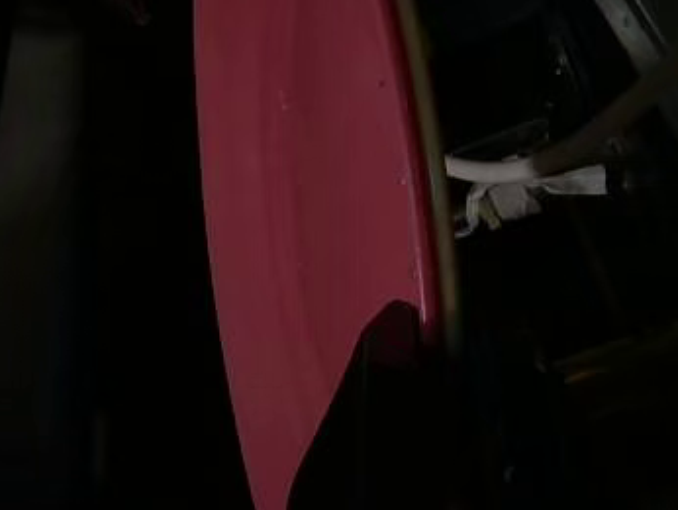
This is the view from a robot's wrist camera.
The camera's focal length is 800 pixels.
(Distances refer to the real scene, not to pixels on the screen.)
Query: Please determine how far apart the spot at (269, 257) and the spot at (290, 291) are.
Result: Roughly 0.019 metres
Query: I want to know how far the spot at (312, 338) is from the camera.
Result: Roughly 0.203 metres
Query: How far from the camera would you say the spot at (290, 291) is?
Result: Roughly 0.215 metres
Query: Say how far the spot at (242, 14) is from the spot at (255, 285).
Result: Roughly 0.085 metres
Query: Which is closer: the spot at (269, 257), the spot at (396, 55)?
Result: The spot at (396, 55)
Query: Tell me if the spot at (281, 108) is nearer to the camera than 0.09 metres. Answer yes or no.
Result: No
Query: Say the depth of the spot at (255, 285).
Result: Roughly 0.254 metres
